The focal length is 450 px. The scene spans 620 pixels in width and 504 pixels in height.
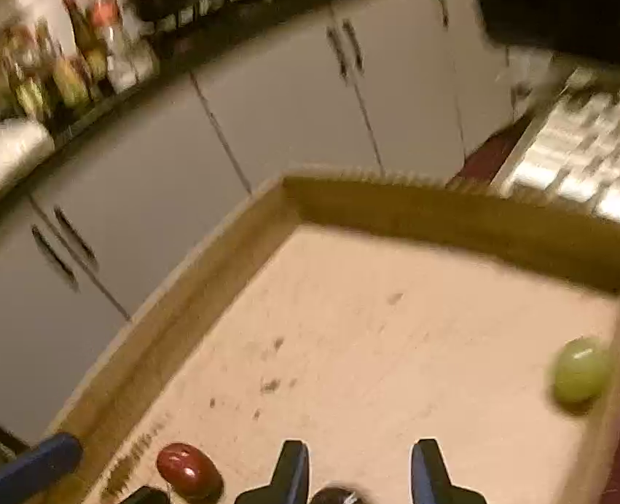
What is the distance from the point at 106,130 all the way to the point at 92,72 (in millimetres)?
314

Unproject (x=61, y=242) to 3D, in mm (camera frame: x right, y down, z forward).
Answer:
(-469, -38, 761)

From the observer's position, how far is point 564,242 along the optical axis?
0.18 m

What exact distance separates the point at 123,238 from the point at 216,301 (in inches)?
26.69

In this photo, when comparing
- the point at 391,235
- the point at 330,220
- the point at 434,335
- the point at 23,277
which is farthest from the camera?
the point at 23,277

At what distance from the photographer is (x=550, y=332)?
17.1cm

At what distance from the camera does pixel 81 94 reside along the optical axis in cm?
88.1

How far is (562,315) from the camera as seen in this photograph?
0.574ft

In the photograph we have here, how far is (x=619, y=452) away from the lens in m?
0.12

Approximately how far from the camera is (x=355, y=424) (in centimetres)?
16.9

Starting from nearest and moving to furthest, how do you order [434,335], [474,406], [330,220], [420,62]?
[474,406] < [434,335] < [330,220] < [420,62]

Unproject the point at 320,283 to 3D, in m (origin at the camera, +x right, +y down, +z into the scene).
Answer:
(0.006, 0.017, 0.239)

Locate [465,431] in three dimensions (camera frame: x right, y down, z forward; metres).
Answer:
(0.058, 0.066, 0.151)

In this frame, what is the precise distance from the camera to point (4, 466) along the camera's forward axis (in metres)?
0.14

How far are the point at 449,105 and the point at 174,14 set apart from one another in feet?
2.79

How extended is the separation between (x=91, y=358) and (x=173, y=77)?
591 mm

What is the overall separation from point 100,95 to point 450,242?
87.9cm

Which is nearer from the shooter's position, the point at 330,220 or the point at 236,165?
the point at 330,220

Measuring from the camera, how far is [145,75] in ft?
2.59

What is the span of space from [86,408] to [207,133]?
777mm

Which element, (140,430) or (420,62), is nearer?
(140,430)

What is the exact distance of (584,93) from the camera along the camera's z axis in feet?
0.78
